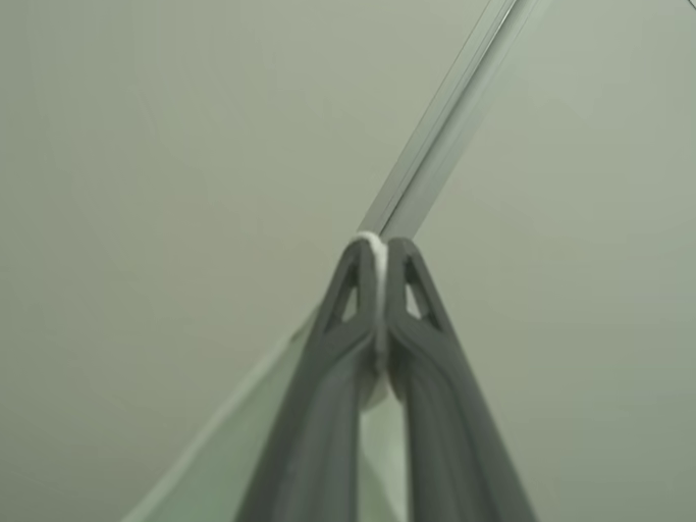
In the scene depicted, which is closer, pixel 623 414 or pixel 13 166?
pixel 13 166

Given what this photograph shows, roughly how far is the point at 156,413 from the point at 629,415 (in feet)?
2.250

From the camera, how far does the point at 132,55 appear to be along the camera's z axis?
46.5 centimetres

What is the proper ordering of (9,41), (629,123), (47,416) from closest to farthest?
(9,41) < (47,416) < (629,123)

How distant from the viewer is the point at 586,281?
0.701 meters

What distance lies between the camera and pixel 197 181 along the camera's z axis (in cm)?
51.4

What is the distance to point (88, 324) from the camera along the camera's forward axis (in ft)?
1.696

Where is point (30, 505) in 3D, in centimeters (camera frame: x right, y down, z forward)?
(-32.3, 24.8, 54.6)

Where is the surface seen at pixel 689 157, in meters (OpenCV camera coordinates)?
(0.491, -0.147, 0.664)

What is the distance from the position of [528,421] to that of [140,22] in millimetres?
707

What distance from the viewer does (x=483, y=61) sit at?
54.3 cm

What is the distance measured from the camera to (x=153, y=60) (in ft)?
1.549

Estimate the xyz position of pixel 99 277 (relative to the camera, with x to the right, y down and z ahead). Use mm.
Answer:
(-241, 16, 508)

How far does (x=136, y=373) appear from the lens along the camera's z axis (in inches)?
21.49

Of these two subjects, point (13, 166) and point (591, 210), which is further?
point (591, 210)

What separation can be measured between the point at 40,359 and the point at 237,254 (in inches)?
8.19

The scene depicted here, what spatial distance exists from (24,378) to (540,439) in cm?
67.1

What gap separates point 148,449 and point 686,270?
0.792 metres

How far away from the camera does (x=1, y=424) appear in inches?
20.30

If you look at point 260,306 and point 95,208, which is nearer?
point 95,208

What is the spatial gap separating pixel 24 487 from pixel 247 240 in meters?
0.331

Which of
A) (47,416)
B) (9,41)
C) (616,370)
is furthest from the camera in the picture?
(616,370)

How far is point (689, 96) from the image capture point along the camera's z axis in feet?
2.026
